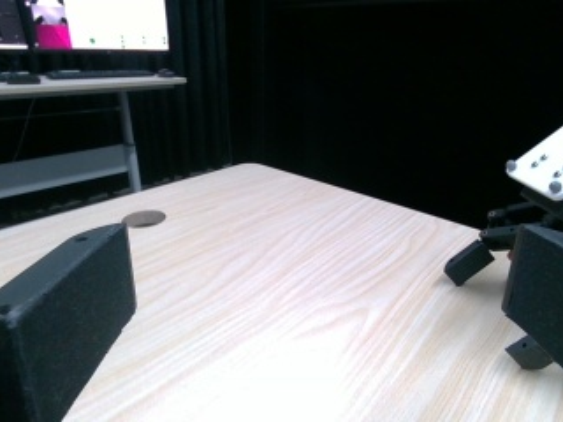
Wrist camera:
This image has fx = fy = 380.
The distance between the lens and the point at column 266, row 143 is one hundred sixty-seven centimetres.
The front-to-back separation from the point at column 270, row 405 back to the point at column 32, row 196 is one hundred eighty-four centimetres.
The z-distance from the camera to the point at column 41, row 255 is thirty-seven centimetres.
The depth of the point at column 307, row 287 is thirty-three centimetres.
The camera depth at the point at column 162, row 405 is twenty-two centimetres.
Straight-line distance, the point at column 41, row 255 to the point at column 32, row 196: two hundred three centimetres.
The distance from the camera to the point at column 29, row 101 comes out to one hundred eighty-three centimetres.
